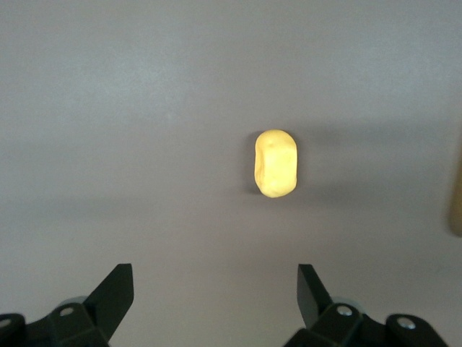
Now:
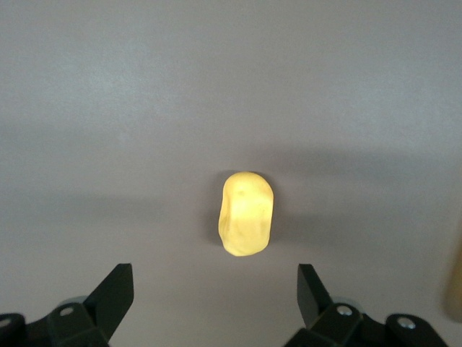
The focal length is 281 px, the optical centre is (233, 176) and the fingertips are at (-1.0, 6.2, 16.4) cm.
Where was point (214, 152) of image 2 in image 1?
[244, 118]
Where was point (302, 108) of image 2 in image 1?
[311, 72]
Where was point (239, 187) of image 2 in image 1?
[268, 141]
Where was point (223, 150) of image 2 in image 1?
[251, 115]
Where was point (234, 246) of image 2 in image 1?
[270, 188]
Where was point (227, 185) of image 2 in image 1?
[258, 142]
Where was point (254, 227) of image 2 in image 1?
[284, 171]
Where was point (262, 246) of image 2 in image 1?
[292, 187]
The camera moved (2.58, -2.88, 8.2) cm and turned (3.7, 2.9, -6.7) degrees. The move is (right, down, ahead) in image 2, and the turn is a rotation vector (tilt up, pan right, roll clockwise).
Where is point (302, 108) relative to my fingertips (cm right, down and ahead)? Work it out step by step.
Match in image 1: (311, 72)
Lens distortion: small
Without the rotation = (311, 72) rotated by (-3.7, -2.9, 6.7) degrees = (305, 102)
Parallax in y = 102 - 108 = -6 px, too small to triangulate
Estimated depth ≈ 31.4 cm
Right of the camera = (x - centre x) × depth / focal length = (302 - 233) × 31.4 / 281 = 7.7 cm
Down from the camera = (y - centre y) × depth / focal length = (108 - 176) × 31.4 / 281 = -7.6 cm
From the fingertips = (right, down, depth) - fingertips = (7.7, -7.6, 31.4) - (-1.0, 6.2, 16.4) = (8.7, -13.8, 15.0) cm
Would closing now pinch that exact spot? no
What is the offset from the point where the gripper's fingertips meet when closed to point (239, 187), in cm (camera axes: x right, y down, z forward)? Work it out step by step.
Match in image 1: (268, 141)
Lens distortion: small
Without the rotation = (268, 141) rotated by (-3.7, -2.9, 6.7) degrees = (256, 163)
Parallax in y = 163 - 187 = -24 px
Pixels from centre = 163 - 176 = -13 px
Depth = (focal length × move down - pixels from centre × move ahead) / parallax = (281 × (-2.88) - (-13) × 8.2) / (-24) = (-809.28 - (-106.6)) / (-24) = -702.68 / (-24) = 29.3 cm
Right of the camera = (x - centre x) × depth / focal length = (239 - 233) × 29.3 / 281 = 0.6 cm
Down from the camera = (y - centre y) × depth / focal length = (187 - 176) × 29.3 / 281 = 1.1 cm
From the fingertips = (right, down, depth) - fingertips = (0.6, 1.1, 29.3) - (-1.0, 6.2, 16.4) = (1.6, -5.1, 12.9) cm
Would closing now pinch that exact spot? no
